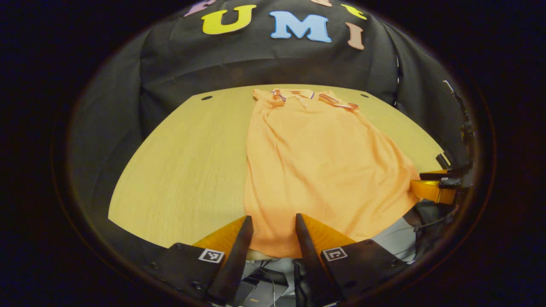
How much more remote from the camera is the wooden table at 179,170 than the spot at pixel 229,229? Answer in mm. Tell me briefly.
Roughly 110 mm.

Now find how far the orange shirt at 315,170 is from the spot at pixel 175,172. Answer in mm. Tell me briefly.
About 262 mm.

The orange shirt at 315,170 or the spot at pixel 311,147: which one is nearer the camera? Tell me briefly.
The orange shirt at 315,170, by the look of it.

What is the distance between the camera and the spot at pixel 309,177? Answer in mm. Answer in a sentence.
I'd say 208 mm.

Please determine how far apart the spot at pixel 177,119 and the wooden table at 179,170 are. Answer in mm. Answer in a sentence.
I'd say 308 mm.

